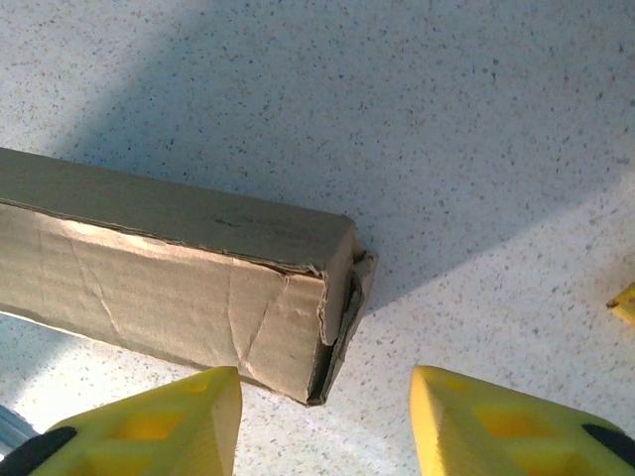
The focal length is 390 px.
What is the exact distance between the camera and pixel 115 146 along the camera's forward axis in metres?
0.334

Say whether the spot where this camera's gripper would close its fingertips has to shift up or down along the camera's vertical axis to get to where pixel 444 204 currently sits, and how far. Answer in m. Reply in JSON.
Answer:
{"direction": "up", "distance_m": 0.062}

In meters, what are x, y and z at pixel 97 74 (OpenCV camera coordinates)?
(-0.193, -0.146, 0.335)

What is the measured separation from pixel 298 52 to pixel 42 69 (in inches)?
9.37

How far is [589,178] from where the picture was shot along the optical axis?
0.859 feet

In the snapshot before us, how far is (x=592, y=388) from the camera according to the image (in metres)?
0.265

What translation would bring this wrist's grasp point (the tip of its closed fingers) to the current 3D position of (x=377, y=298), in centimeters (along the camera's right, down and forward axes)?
(4.3, 0.8, 20.0)

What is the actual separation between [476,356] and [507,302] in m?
0.045

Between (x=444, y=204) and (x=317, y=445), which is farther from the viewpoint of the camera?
(x=317, y=445)

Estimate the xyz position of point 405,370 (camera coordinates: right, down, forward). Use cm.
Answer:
(6.5, 9.6, 29.0)

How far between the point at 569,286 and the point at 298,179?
0.682 feet

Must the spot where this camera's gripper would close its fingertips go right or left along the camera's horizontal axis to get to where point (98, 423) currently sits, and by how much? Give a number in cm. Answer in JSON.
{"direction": "left", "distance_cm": 3.8}

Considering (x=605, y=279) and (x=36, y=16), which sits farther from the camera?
(x=36, y=16)

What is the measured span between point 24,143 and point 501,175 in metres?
0.409

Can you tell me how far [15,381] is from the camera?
36.2cm

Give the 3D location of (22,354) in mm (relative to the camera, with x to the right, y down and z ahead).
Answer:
(-278, 105, 359)

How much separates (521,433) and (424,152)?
0.238 m

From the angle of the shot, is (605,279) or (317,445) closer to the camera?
(605,279)

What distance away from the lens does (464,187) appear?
278 millimetres

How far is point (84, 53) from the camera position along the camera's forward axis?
33.7cm

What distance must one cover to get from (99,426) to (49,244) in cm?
13.4

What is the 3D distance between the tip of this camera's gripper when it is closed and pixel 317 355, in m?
0.048

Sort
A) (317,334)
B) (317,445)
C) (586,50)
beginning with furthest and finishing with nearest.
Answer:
(317,445), (586,50), (317,334)

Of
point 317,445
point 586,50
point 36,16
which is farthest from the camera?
point 36,16

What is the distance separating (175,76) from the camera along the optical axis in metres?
0.320

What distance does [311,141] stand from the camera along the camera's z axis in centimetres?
29.9

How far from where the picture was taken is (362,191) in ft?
0.960
